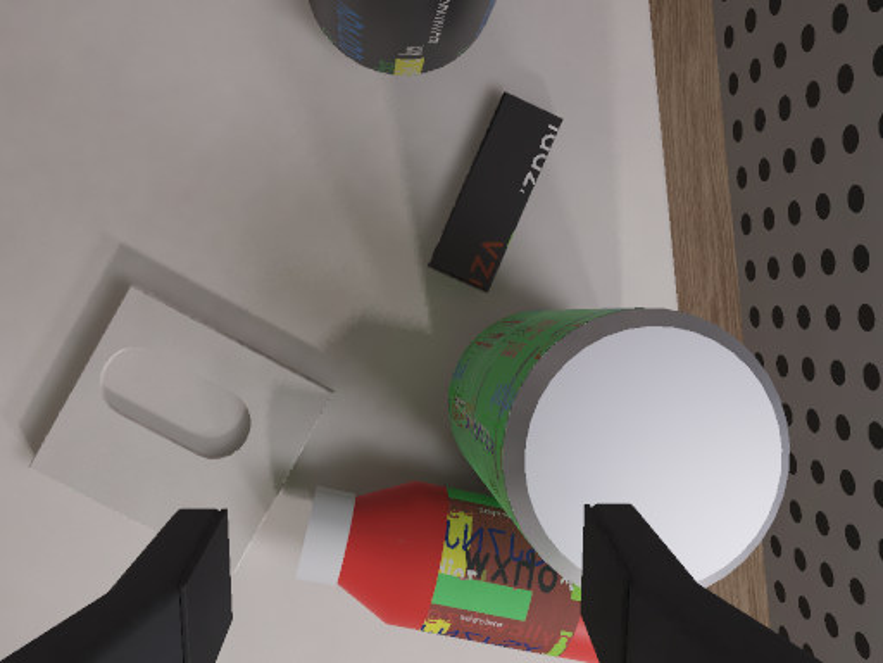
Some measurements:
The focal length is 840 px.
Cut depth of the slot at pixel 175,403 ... 0.5 centimetres
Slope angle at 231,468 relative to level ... 0°
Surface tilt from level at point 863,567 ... 90°
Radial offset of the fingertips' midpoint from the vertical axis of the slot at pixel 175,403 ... 7.1 centimetres
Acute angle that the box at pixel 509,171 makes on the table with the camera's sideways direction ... 66°
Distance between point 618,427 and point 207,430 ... 16.0 centimetres
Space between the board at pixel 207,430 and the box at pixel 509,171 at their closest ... 5.5 centimetres
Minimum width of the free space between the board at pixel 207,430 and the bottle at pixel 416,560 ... 1.1 centimetres
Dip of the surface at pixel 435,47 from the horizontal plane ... 90°
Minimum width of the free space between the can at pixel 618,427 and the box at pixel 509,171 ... 1.1 centimetres
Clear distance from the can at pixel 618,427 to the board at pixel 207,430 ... 4.0 centimetres
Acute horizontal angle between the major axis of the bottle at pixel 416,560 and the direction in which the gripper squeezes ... 13°
